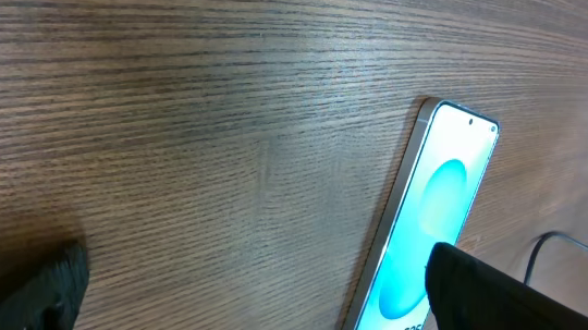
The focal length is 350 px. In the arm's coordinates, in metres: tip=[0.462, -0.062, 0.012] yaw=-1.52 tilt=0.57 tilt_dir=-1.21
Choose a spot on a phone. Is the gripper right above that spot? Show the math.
Phone: pixel (454, 134)
Going straight down, the gripper lands at: (213, 213)
Gap right in the picture ≈ 0.128 m
Gap up in the picture ≈ 0.012 m
Picture right, in the arm's axes = (cos(yaw), sin(yaw)) = (cos(-1.52), sin(-1.52)) = (0.051, -0.999)
Picture up, in the arm's axes = (-sin(yaw), cos(yaw)) = (0.999, 0.051)
Move = gap right × picture right + gap up × picture up = 0.128 × (0.051, -0.999) + 0.012 × (0.999, 0.051) = (0.019, -0.127) m
Goal = tip + move = (0.462, -0.062) + (0.019, -0.127) = (0.481, -0.189) m
Length of the move = √(0.019² + (-0.127)²) = 0.128 m
Lined up (within 0.02 m)? 0.128 ≥ 0.02, so no
